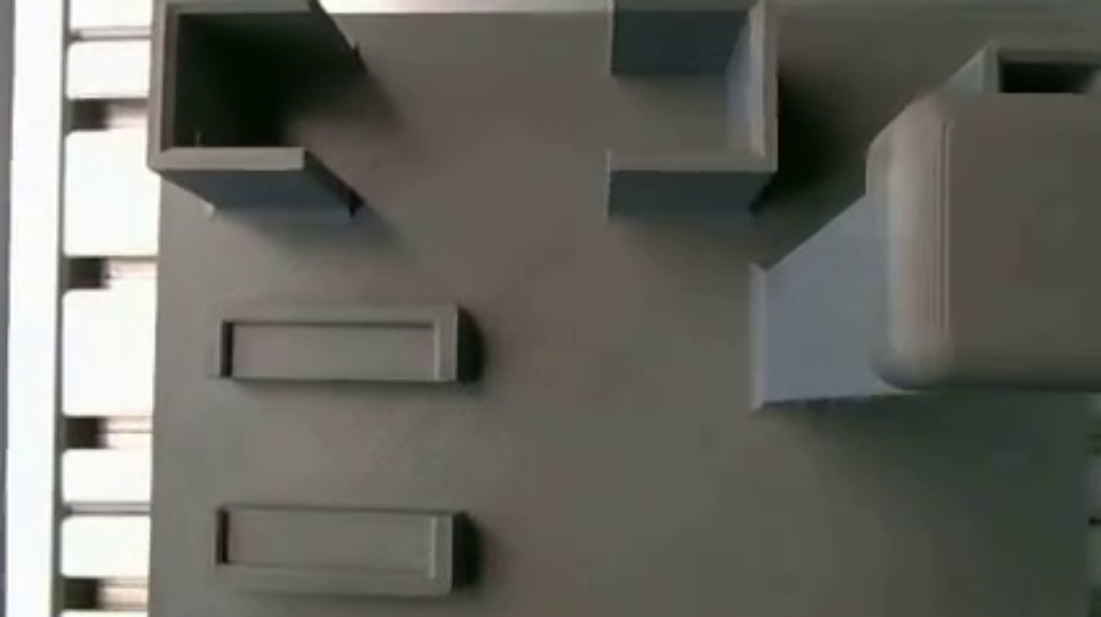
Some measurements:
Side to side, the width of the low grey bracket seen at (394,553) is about 2 cm.
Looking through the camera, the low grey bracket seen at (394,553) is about 23 cm away.
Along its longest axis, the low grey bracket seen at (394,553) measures 5 cm.
